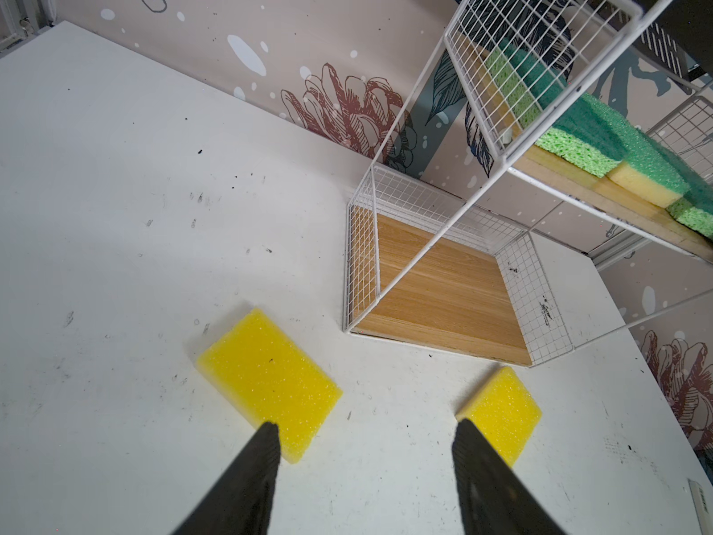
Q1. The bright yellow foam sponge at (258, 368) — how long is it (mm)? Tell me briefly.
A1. around 113 millimetres

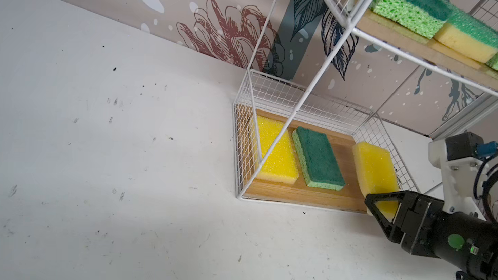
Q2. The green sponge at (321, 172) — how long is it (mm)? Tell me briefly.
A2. around 121 millimetres

